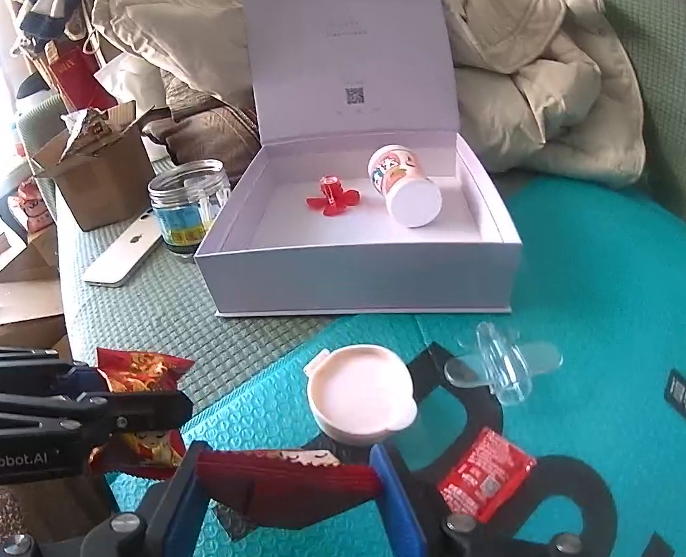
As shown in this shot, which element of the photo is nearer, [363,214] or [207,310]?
[207,310]

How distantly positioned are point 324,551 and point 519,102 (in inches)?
18.31

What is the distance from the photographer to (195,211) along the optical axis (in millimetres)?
322

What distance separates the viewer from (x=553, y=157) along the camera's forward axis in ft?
1.337

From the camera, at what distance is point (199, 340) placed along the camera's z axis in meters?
0.271

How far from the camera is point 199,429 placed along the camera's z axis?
0.689 ft

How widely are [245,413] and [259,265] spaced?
0.098m

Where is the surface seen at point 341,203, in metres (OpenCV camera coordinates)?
(-0.001, -0.076, 0.384)

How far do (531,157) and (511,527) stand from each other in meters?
0.399

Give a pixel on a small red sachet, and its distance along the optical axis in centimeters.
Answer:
[485,477], 17.2 centimeters

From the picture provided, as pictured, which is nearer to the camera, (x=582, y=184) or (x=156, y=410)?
(x=156, y=410)

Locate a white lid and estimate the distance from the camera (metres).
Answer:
(361, 393), 0.204 metres

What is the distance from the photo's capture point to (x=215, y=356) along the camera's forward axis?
259 millimetres

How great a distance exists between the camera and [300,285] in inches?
10.36

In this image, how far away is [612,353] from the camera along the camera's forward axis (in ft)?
0.741

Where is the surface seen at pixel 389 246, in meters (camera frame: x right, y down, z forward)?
(0.029, -0.021, 0.238)

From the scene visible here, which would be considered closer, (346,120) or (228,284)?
(228,284)

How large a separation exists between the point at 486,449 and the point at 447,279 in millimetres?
111

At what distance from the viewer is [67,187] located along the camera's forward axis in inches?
15.60
